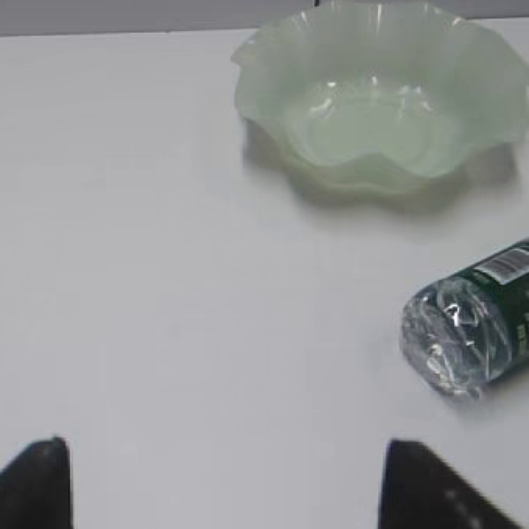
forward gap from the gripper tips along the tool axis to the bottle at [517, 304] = 0.267 m
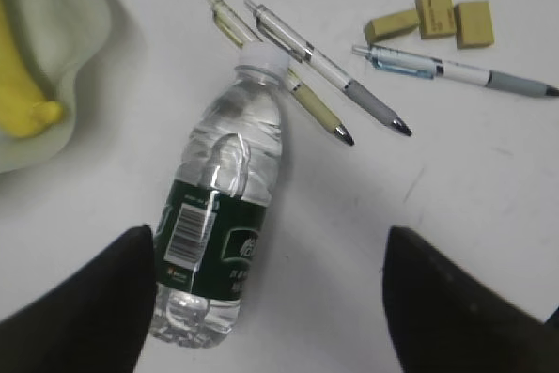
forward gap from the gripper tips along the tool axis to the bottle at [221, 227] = 0.115 m
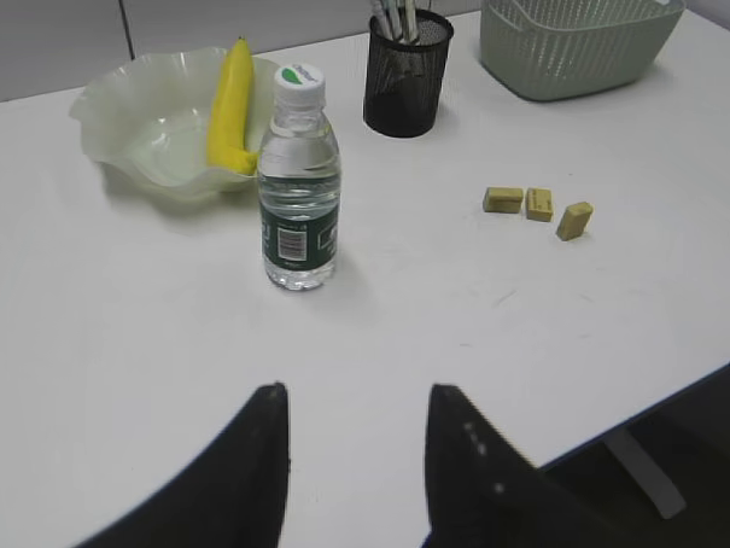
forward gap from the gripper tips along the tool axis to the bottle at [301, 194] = 0.288 m
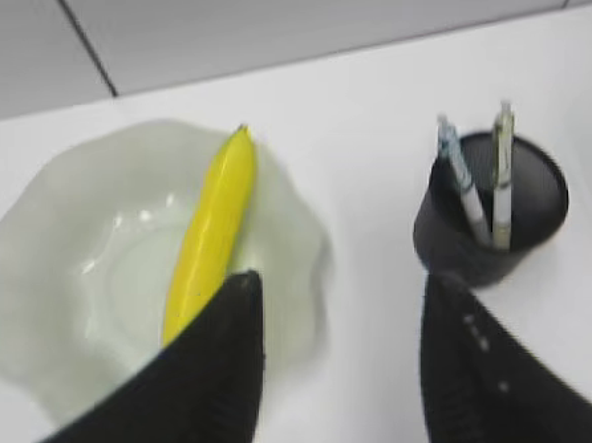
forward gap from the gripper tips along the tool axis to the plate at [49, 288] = 0.280 m
